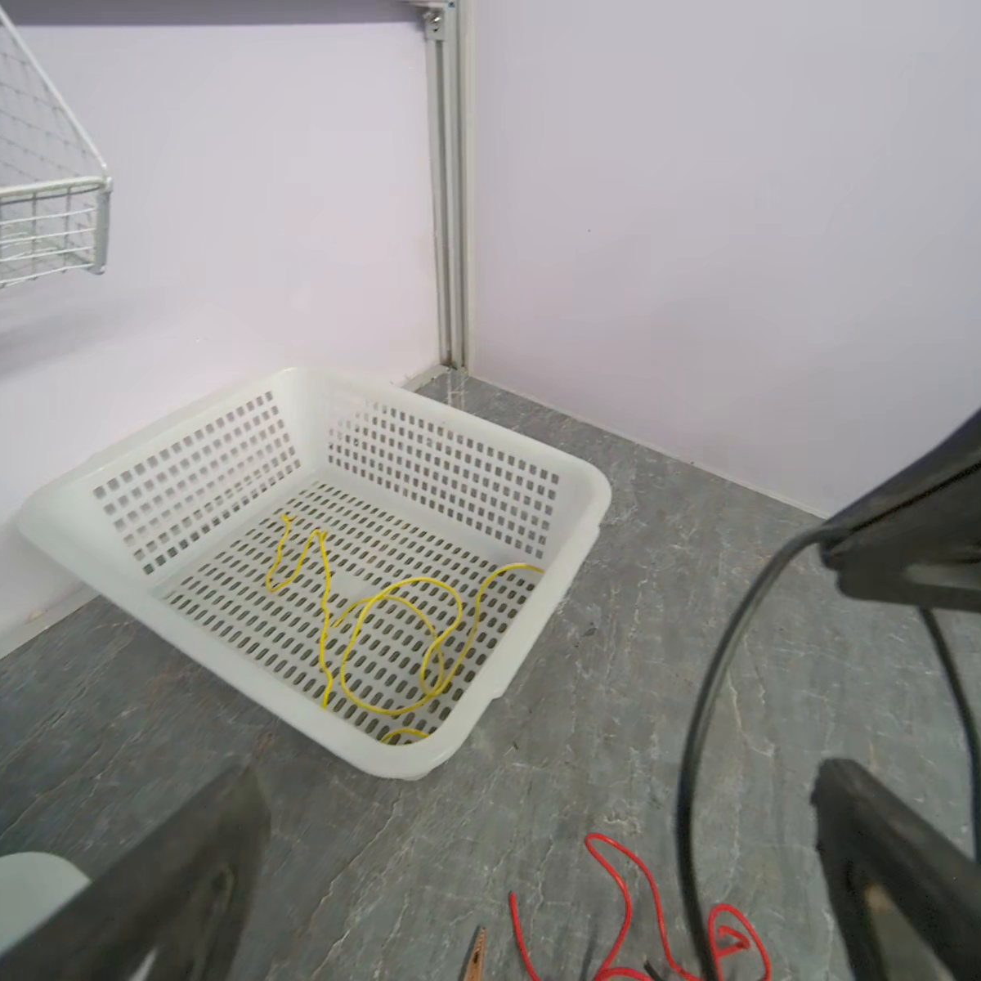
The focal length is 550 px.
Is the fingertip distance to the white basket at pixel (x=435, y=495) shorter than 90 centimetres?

Yep

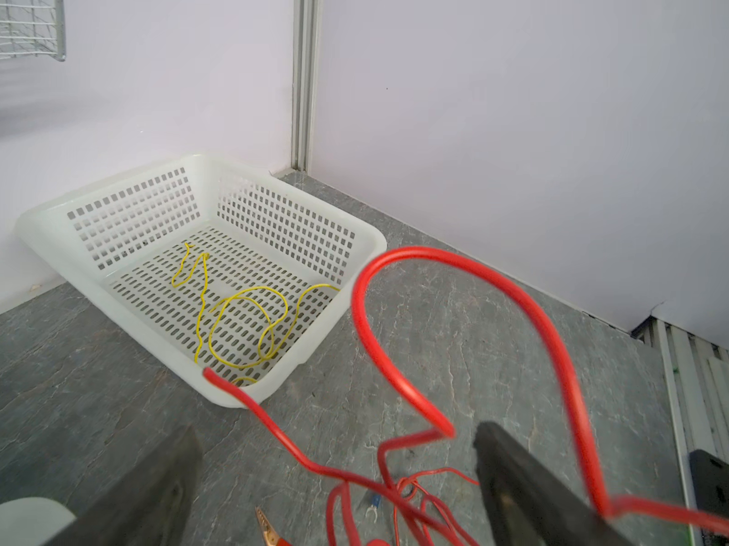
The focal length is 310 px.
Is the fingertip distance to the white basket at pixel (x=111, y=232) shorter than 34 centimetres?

Nope

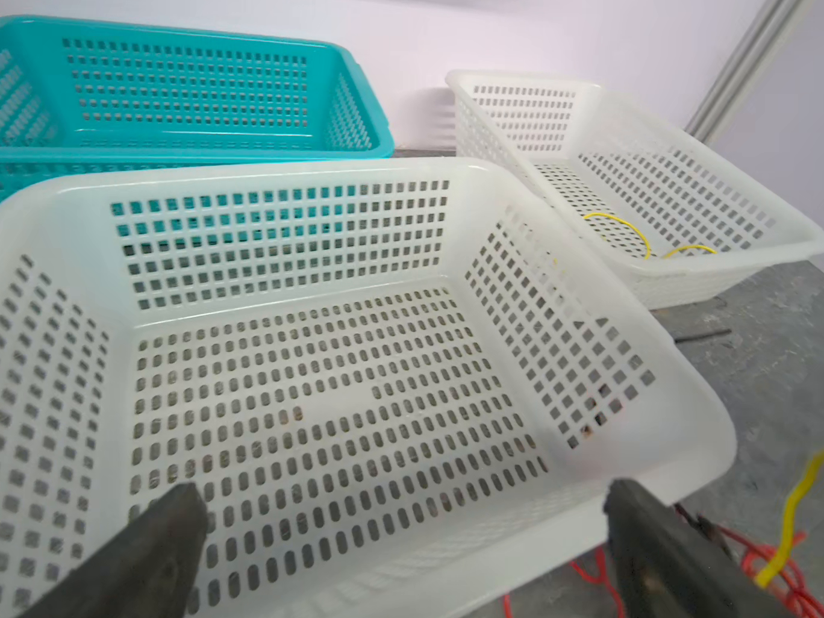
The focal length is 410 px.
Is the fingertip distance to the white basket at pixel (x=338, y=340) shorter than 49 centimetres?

Yep

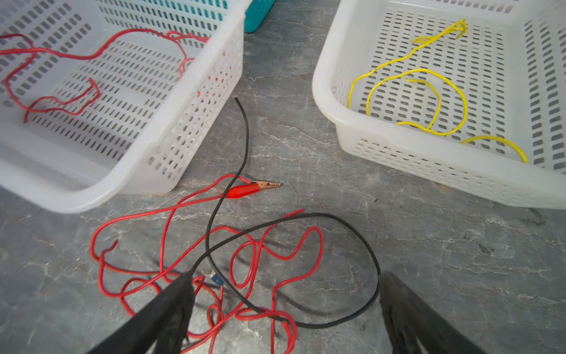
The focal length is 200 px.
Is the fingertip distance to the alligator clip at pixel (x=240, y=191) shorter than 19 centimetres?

Yep

